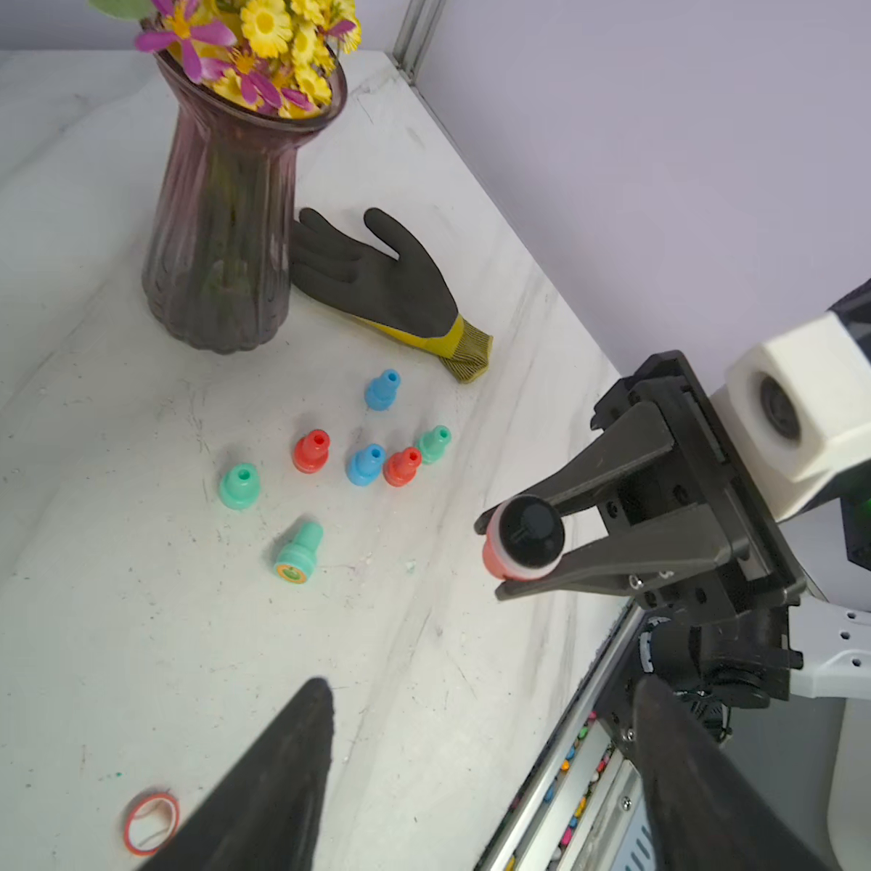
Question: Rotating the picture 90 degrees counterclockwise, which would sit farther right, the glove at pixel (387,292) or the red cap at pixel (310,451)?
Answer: the red cap

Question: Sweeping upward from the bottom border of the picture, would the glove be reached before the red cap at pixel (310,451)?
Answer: no

